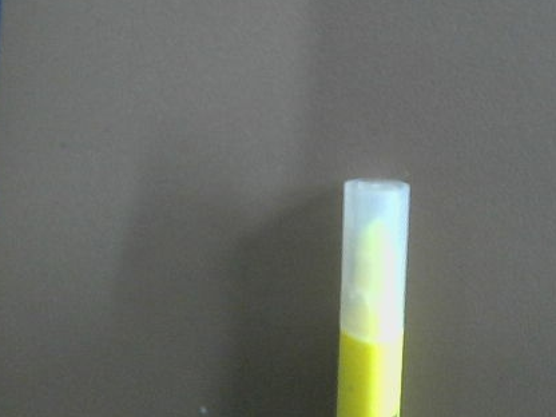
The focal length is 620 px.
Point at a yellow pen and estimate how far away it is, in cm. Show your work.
Position in the image: (376, 203)
Edge pixels: (340, 314), (402, 317)
Apparent size = √((402 - 340)² + (317 - 314)²) = 62 px
Real size ≈ 1.5 cm
Distance from the camera = focal length · real size / apparent size = 620 · 1.5 / 62 = 15.0 cm
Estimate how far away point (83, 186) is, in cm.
15.4
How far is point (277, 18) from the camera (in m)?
0.151
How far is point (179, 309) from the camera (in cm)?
15.7
